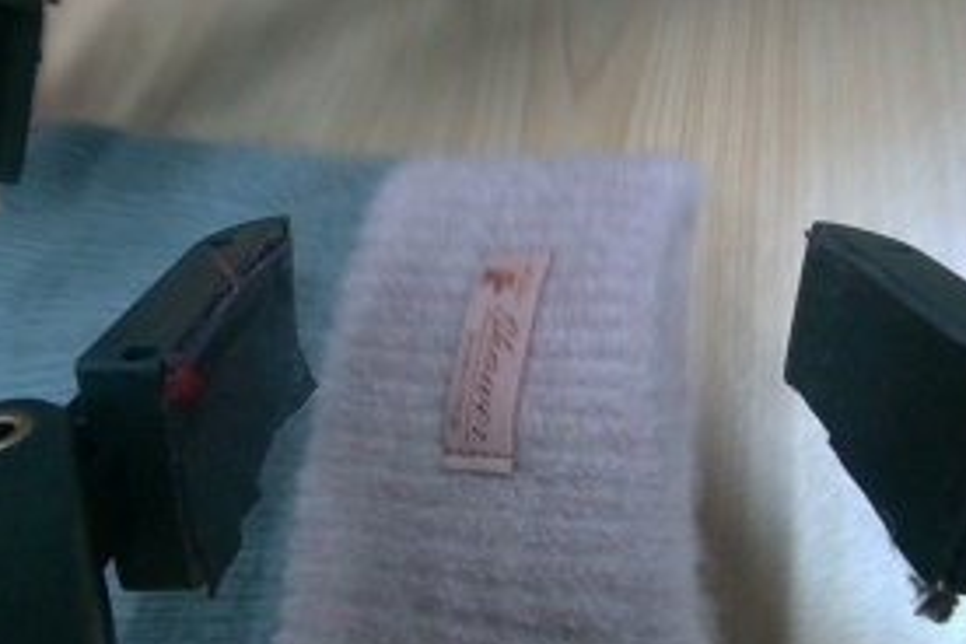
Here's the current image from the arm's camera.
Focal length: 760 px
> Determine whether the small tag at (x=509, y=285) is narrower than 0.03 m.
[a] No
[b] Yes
[b]
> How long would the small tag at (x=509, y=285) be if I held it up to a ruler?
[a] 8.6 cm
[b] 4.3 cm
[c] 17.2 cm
[b]
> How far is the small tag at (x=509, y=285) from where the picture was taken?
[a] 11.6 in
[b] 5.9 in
[b]
